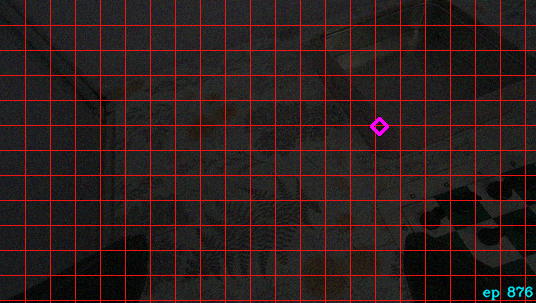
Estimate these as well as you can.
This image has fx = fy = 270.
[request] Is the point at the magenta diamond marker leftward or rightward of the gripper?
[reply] right
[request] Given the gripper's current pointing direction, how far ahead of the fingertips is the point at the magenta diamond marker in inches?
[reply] 7.7 inches
